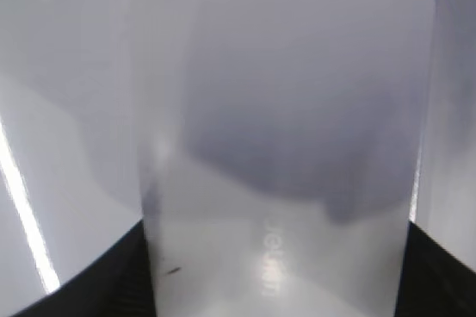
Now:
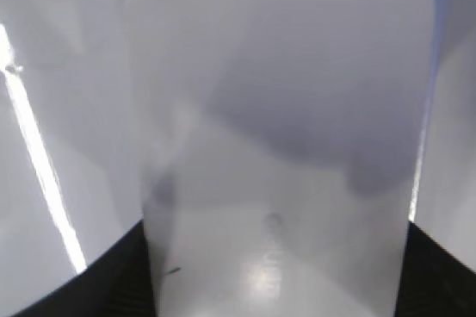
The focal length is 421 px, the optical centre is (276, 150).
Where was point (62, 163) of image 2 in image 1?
[102, 154]
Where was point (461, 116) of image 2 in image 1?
[448, 101]
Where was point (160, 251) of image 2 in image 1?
moved
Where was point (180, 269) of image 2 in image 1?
moved
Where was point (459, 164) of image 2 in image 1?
[448, 143]
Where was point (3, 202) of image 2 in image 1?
[44, 194]
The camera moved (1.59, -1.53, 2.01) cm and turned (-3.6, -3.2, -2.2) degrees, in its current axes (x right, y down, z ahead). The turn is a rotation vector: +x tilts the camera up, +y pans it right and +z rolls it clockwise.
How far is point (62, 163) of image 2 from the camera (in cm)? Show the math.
Same point in image 1: (102, 154)
Lens distortion: small
Corrected for the turn = (102, 154) rotated by (3.6, 3.2, 2.2) degrees = (129, 122)
Shift in x = 129 - 62 = 67 px
Pixels from centre = 129 - 276 = -147 px
Depth = (focal length × move right - pixels from centre × move ahead) / shift = (421 × 1.59 - (-147) × 2.01) / 67 = (669.39 - (-295.47)) / 67 = 964.86 / 67 = 14.4 cm
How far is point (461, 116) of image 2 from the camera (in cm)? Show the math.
Same point in image 1: (448, 101)
Lens distortion: small
Corrected for the turn = (448, 101) rotated by (3.6, 3.2, 2.2) degrees = (480, 80)
Shift in y = 80 - 116 = -36 px
Pixels from centre = 80 - 150 = -70 px
Depth = (focal length × move down - pixels from centre × move ahead) / shift = (421 × (-1.53) - (-70) × 2.01) / (-36) = (-644.13 - (-140.7)) / (-36) = -503.43 / (-36) = 14.0 cm
